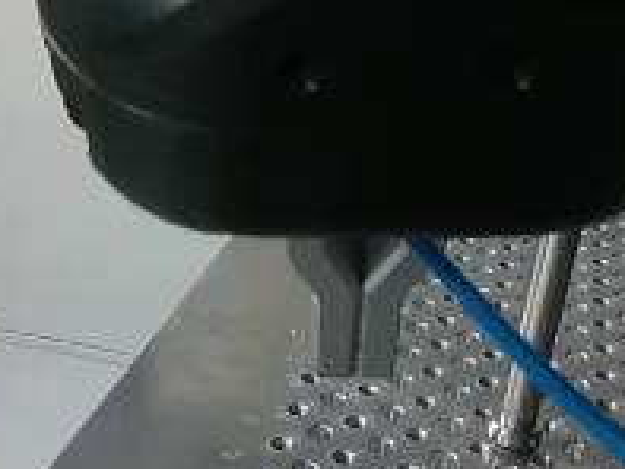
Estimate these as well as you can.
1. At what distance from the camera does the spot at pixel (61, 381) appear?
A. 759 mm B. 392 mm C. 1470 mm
C. 1470 mm
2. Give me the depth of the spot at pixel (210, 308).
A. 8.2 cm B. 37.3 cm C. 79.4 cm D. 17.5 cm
B. 37.3 cm
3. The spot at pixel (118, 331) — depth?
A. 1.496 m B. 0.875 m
A. 1.496 m
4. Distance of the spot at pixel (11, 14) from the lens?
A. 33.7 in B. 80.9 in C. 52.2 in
C. 52.2 in
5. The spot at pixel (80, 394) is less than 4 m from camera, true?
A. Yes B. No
A. Yes
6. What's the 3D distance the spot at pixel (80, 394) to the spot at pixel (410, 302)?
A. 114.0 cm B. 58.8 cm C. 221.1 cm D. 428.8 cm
A. 114.0 cm
